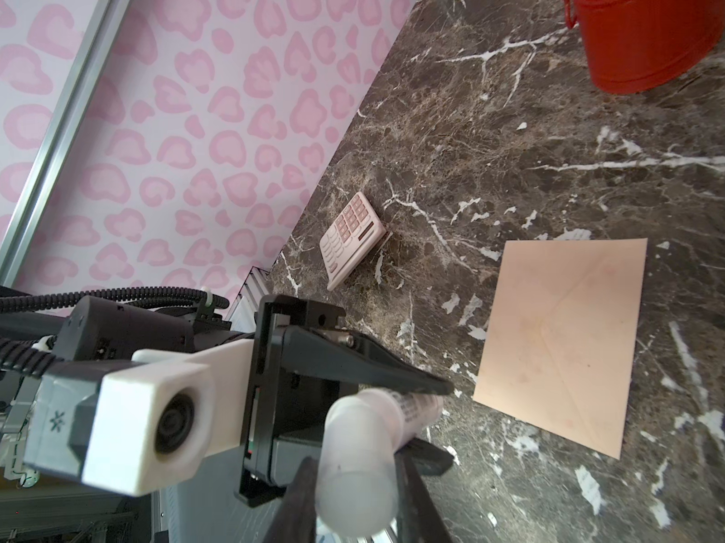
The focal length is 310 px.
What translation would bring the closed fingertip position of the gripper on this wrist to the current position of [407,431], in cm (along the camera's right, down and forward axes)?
(2.2, 0.9, 2.9)

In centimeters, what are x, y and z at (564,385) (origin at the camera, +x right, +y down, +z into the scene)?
(17.0, 9.0, 26.1)

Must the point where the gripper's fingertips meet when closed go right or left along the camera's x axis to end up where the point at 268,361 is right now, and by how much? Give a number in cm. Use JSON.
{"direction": "left", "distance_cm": 4.7}

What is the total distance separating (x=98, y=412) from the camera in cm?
8.9

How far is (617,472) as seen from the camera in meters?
0.23

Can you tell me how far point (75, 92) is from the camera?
0.45 meters

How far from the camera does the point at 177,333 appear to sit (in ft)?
0.63

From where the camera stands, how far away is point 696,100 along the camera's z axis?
263 mm

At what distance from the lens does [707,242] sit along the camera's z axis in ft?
0.76

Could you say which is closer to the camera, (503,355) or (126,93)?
(503,355)

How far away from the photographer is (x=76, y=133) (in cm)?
47.7

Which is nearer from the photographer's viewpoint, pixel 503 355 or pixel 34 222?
pixel 503 355

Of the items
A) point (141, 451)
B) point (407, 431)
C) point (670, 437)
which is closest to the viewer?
point (141, 451)

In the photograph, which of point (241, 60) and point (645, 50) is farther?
point (241, 60)

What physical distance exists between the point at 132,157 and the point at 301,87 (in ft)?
1.14

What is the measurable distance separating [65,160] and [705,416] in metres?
0.80

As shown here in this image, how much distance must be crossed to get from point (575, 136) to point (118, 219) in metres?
0.73

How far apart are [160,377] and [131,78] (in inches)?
24.22

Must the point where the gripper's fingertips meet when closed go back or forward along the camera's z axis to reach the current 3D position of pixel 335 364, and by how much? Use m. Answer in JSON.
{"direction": "forward", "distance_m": 0.051}

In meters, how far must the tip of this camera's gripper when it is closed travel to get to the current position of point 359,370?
0.05

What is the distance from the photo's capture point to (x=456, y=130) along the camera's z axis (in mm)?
433

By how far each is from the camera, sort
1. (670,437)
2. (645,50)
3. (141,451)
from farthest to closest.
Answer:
(645,50) → (670,437) → (141,451)

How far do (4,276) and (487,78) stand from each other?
2.663 feet

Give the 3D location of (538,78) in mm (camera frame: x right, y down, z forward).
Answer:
(209, -217, 371)

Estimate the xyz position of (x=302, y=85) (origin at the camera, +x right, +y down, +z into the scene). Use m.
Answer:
(-0.127, -0.364, 0.636)

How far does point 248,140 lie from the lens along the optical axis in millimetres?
626
